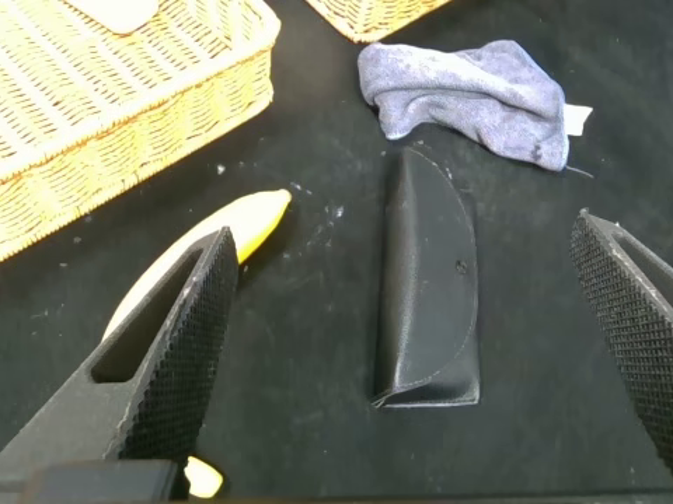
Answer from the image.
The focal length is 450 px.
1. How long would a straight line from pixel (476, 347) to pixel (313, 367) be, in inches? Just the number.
4.2
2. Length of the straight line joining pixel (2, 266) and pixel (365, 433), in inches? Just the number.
9.4
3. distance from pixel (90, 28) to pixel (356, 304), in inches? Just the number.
11.8
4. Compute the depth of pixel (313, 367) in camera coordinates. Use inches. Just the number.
11.1
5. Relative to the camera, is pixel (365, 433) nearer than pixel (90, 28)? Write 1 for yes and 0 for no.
1
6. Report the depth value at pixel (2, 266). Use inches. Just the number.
11.1
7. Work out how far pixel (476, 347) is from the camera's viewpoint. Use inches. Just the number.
11.4
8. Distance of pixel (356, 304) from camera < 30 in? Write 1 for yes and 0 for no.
1
